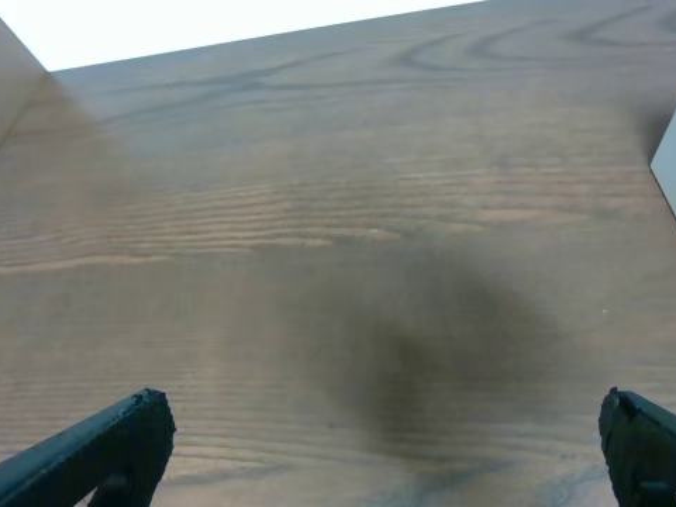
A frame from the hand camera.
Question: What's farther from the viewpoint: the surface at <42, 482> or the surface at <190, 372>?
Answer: the surface at <190, 372>

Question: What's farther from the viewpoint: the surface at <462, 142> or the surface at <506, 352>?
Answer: the surface at <462, 142>

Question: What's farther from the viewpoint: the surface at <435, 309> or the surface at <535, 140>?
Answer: the surface at <535, 140>

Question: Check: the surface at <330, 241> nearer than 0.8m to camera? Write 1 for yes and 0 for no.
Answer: 1

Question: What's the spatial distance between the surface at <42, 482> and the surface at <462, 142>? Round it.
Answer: ~0.42m

